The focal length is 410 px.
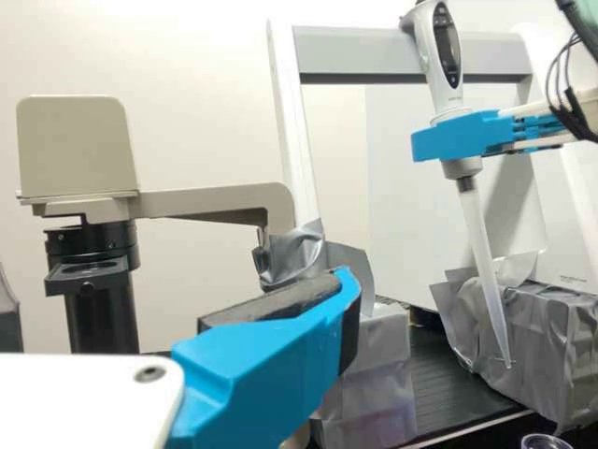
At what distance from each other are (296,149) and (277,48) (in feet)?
0.328

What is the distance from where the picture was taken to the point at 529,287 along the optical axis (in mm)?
423

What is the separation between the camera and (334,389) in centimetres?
33.2

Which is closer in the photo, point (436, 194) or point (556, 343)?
point (556, 343)

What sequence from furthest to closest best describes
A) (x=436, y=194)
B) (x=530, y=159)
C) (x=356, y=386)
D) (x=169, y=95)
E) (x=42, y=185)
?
(x=169, y=95) > (x=436, y=194) > (x=530, y=159) > (x=356, y=386) > (x=42, y=185)

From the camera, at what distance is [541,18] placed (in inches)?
17.22

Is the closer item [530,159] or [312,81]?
[312,81]

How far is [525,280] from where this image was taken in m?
0.443

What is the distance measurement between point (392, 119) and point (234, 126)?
1.683ft

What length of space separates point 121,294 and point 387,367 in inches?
8.70

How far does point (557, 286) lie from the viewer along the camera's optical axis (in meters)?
0.414

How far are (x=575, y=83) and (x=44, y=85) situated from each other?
1004 mm

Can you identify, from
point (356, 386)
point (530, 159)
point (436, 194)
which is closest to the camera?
point (356, 386)

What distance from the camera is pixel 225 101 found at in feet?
3.404

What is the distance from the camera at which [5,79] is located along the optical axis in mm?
901

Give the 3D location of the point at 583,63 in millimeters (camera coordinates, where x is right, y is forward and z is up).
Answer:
(284, 412, 162)

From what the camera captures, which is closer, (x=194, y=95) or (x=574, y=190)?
(x=574, y=190)

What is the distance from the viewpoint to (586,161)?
0.408 meters

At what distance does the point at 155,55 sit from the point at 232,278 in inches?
23.07

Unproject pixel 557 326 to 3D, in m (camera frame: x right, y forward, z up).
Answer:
(0.234, 0.374, -0.093)

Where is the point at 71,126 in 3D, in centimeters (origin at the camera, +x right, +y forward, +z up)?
(-15.2, 27.6, 6.6)

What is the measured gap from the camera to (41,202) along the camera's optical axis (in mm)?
271

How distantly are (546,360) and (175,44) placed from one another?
992 millimetres
